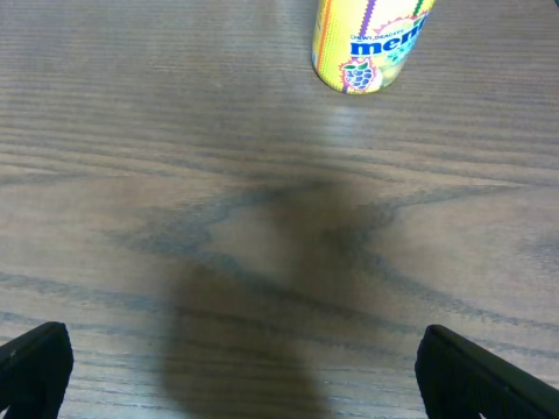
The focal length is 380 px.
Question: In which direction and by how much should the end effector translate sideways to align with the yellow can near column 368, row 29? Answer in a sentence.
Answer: The lateral offset of the yellow can near column 368, row 29 from the gripper fingertips is 64 millimetres right.

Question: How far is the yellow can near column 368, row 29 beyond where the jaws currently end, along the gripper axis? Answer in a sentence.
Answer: To be level with the yellow can near column 368, row 29, the gripper must still advance 136 millimetres.

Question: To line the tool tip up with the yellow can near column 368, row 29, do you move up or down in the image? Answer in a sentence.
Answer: In image space, the end effector points at the yellow can near column 368, row 29 after moving up.

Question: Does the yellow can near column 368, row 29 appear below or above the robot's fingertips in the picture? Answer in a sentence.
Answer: The yellow can near column 368, row 29 appears above the robot's fingertips in the picture.

